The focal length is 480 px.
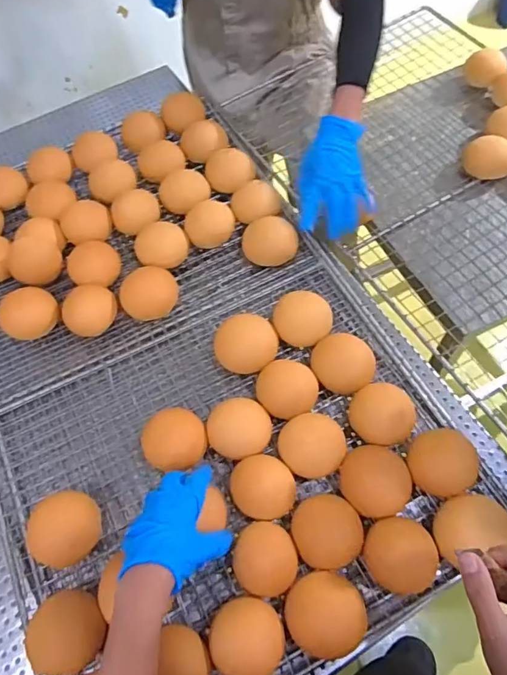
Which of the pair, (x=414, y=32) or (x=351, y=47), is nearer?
(x=351, y=47)

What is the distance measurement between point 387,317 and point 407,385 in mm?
116

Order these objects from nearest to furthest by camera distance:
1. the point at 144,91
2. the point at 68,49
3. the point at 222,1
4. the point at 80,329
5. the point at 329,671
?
the point at 329,671 < the point at 80,329 < the point at 222,1 < the point at 144,91 < the point at 68,49

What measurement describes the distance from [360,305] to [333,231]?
0.394 ft

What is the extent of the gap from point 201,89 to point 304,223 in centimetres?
62.2

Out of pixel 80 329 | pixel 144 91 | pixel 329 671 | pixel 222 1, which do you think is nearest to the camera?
pixel 329 671

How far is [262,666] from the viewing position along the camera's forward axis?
0.47 m

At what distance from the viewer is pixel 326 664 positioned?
1.684ft

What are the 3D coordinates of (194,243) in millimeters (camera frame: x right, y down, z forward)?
(-91, -144, 746)

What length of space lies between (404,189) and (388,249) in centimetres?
13.0

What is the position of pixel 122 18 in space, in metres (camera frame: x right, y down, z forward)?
(-0.414, -1.006, 1.531)

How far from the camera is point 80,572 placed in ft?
1.83

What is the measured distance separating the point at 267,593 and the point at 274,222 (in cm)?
49.4

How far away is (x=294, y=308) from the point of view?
0.67 metres

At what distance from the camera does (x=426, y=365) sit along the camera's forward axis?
67.1 cm

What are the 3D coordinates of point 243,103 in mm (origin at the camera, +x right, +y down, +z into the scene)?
(-24, -537, 1115)

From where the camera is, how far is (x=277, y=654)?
1.551ft

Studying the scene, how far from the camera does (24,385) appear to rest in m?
0.67

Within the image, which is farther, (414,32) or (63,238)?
(414,32)

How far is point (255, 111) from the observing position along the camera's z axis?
3.651 feet

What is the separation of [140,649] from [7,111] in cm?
168.7

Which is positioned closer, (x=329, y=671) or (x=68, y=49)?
(x=329, y=671)

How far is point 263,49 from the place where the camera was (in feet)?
3.33
